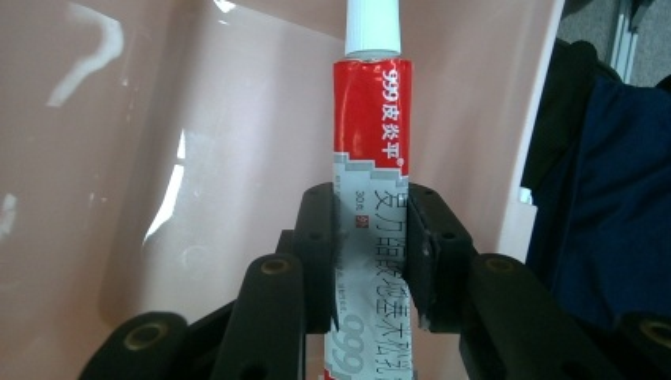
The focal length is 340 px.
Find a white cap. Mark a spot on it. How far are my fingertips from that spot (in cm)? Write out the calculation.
Where the fingertips would meet: pixel (364, 213), depth ≈ 11.4 cm
White cap: pixel (374, 29), depth ≈ 9.2 cm
Ahead = object depth − fingertip depth = 9.2 − 11.4 = -2.2 cm
Right of the fingertips ≈ 0.1 cm
Down from the fingertips ≈ -5.1 cm
Distance = √(ahead² + right² + down²) = √((-2.2)² + 0.1² + (-5.1)²) = 5.6 cm
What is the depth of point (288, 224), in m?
0.215
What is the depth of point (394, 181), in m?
0.095
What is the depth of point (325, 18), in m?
0.203
